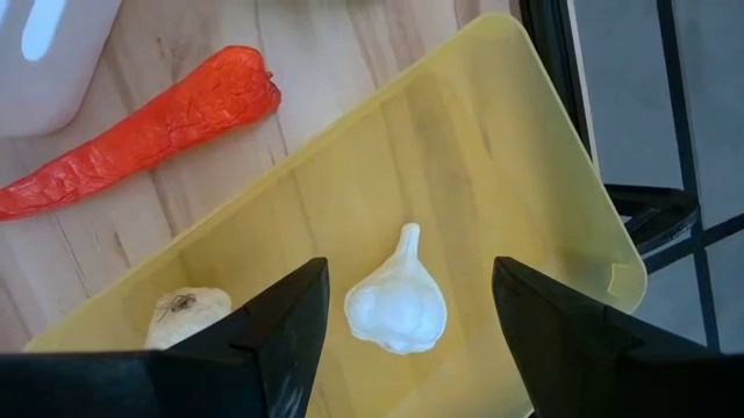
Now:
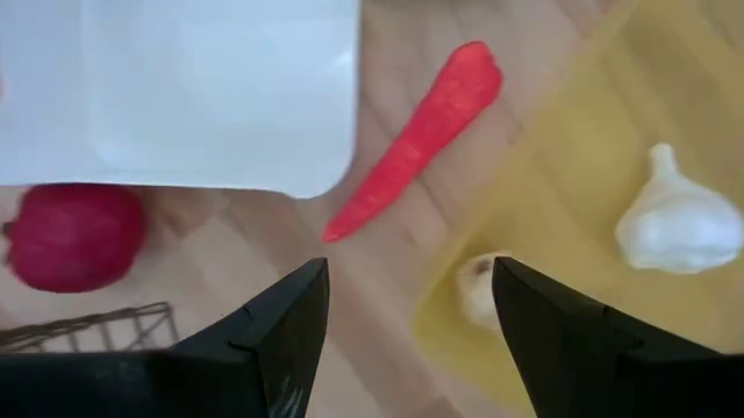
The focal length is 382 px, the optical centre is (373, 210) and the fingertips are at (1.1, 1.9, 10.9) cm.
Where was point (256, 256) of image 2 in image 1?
out of view
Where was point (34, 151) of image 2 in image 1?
out of view
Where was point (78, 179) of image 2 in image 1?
out of view
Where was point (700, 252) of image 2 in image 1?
[400, 338]
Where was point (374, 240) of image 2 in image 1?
[61, 233]
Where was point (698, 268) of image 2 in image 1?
[402, 351]
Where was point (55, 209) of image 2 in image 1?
out of view
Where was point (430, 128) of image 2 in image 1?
[171, 121]
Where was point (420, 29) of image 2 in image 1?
[211, 10]
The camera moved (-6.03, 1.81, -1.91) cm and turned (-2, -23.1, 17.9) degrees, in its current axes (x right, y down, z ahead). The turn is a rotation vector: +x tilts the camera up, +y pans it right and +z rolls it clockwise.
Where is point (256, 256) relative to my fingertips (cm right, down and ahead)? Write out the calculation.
In image 1: out of view, so can't triangulate
Depth ≈ 25.8 cm
Right of the camera = (x − centre x) × depth / focal length = (256 − 373) × 25.8 / 382 = -7.9 cm
Down from the camera = (y − centre y) × depth / focal length = (256 − 210) × 25.8 / 382 = 3.1 cm
From the fingertips = (right, down, depth) − fingertips = (-7.9, 3.1, 25.8) − (1.1, 1.9, 10.9) = (-9.0, 1.2, 14.9) cm
If I closed now, would that point be between the fingertips? no
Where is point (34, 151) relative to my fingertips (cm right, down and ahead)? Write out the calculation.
In image 1: out of view, so can't triangulate
Depth ≈ 22.5 cm
Right of the camera ≈ -20.3 cm
Down from the camera ≈ -3.5 cm
From the fingertips = (right, down, depth) − fingertips = (-20.3, -3.5, 22.5) − (1.1, 1.9, 10.9) = (-21.4, -5.4, 11.6) cm
If I closed now, would that point be between the fingertips? no
